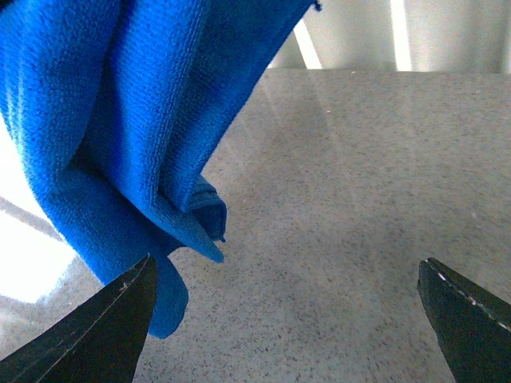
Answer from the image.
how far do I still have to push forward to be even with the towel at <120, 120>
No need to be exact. Around 4 cm to go.
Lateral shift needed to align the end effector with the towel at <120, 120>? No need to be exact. It comes to 6 cm left.
